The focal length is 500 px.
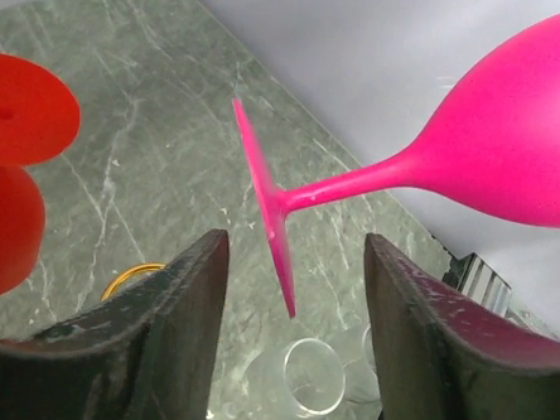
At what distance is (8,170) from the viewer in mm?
308

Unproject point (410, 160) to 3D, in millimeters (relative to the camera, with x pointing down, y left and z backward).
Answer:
(-17, -44, -164)

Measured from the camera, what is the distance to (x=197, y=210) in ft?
2.07

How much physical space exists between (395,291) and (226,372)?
1.569 ft

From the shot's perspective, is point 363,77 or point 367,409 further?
point 363,77

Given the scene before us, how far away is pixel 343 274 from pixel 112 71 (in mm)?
424

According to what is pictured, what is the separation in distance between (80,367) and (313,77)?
0.83 metres

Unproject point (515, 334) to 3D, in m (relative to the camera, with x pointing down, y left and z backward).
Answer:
(0.019, -0.036, -0.076)

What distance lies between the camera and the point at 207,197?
647 millimetres

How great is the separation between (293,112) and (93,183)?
1.177ft

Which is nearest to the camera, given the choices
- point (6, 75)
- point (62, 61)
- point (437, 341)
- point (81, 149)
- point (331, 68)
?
point (437, 341)

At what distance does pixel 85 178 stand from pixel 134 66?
0.669ft

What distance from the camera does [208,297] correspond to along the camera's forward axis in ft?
0.41

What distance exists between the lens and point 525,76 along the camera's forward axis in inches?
5.87

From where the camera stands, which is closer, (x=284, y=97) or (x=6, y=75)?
(x=6, y=75)

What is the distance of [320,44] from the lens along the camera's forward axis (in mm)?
801

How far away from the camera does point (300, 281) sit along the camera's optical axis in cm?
65.7

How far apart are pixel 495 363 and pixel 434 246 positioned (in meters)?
0.81

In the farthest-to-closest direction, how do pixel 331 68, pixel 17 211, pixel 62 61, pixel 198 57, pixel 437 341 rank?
1. pixel 331 68
2. pixel 198 57
3. pixel 62 61
4. pixel 17 211
5. pixel 437 341

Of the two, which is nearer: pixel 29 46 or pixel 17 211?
pixel 17 211

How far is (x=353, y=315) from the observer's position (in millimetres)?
672

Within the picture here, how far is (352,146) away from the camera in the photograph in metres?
0.88

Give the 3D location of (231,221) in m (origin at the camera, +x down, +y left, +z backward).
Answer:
(0.014, 0.063, -0.649)
